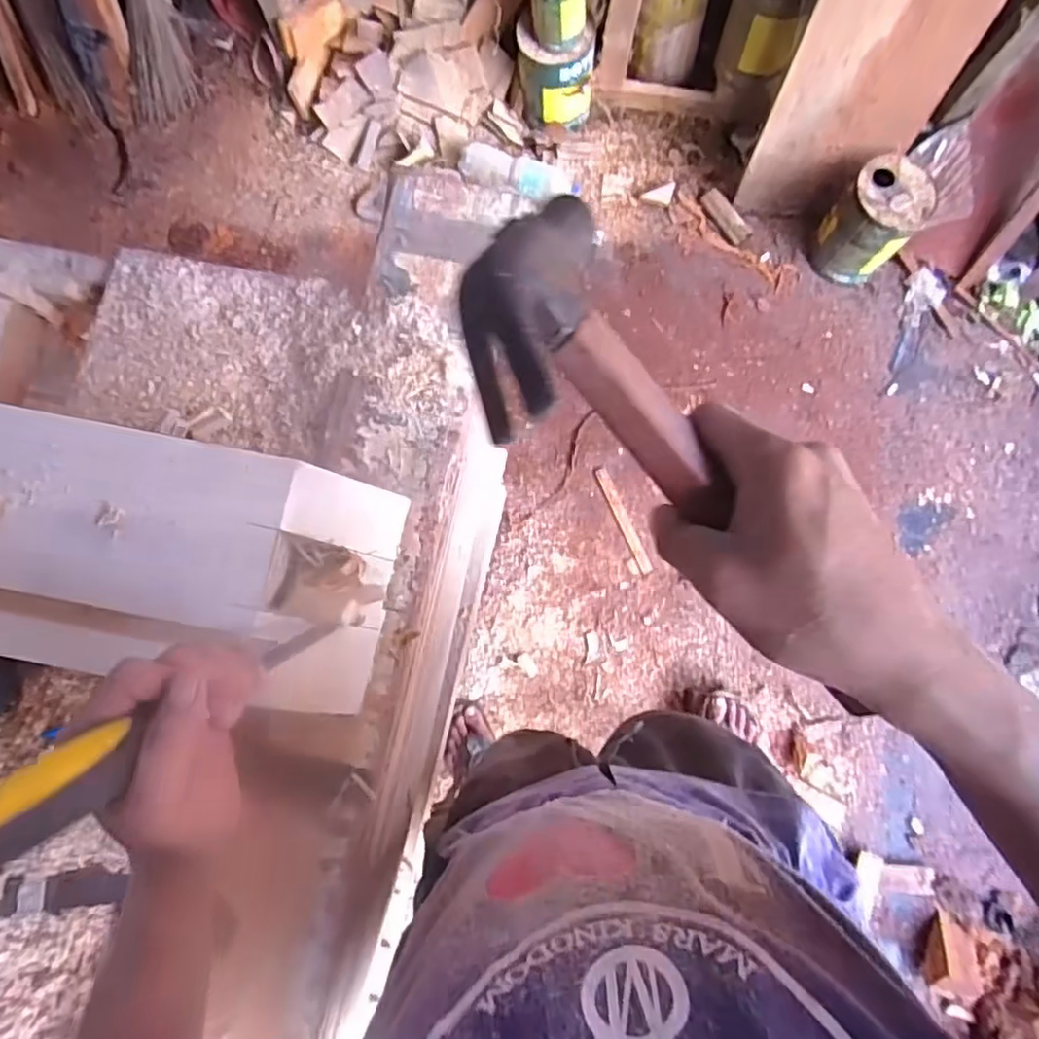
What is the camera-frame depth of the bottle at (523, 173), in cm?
145.0
